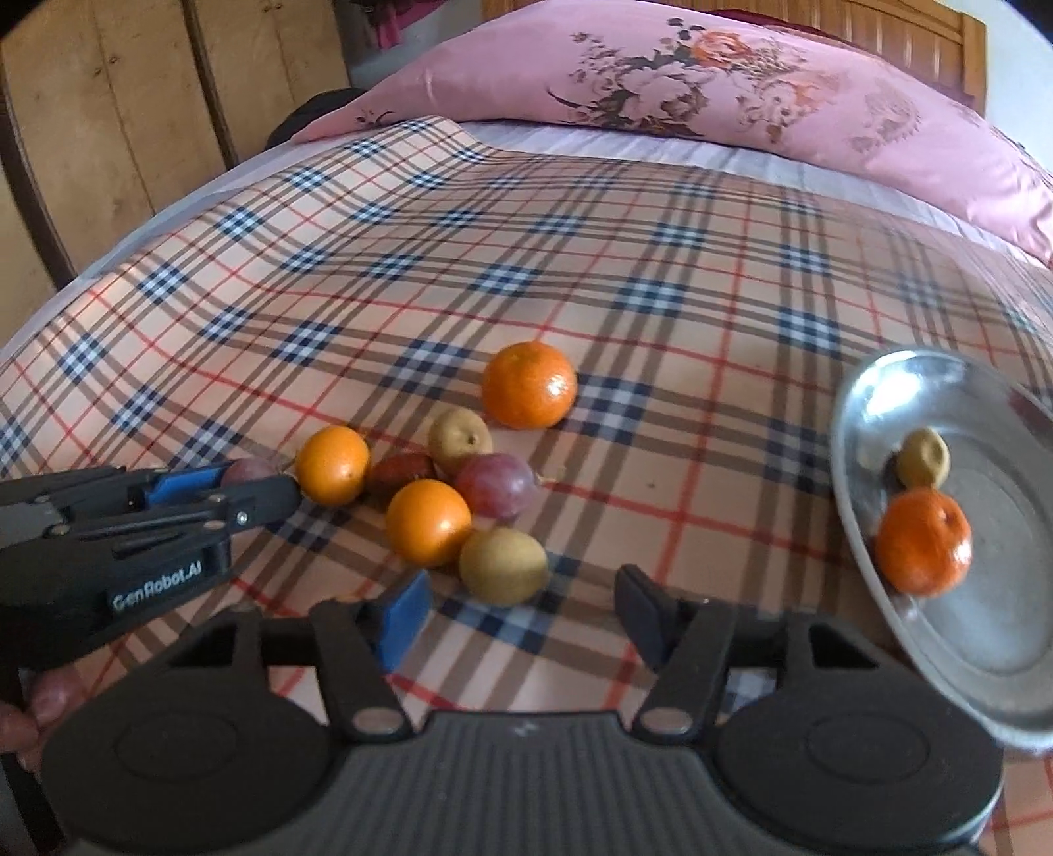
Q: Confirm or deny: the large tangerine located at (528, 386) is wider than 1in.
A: Yes
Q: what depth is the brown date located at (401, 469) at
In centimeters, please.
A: 19.7cm
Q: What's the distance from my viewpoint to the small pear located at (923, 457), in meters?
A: 0.162m
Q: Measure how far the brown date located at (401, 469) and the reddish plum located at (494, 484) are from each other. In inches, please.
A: 1.7in
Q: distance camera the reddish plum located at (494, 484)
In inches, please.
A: 7.1in
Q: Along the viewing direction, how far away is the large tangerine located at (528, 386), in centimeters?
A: 20.6cm
